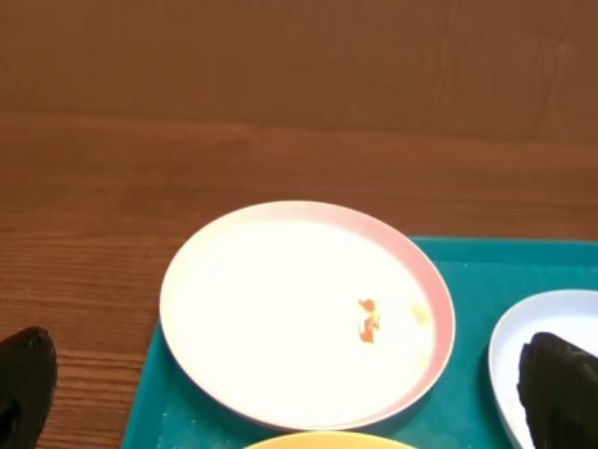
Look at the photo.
If the two vertical halves of the frame changed places, would the part of the tray seen at (496, 271) be found to the right of the centre line?
Answer:
No
To centre the tray seen at (496, 271) in a zoomed-in view, which direction should the image itself be dragged, left or right?
Answer:
Left
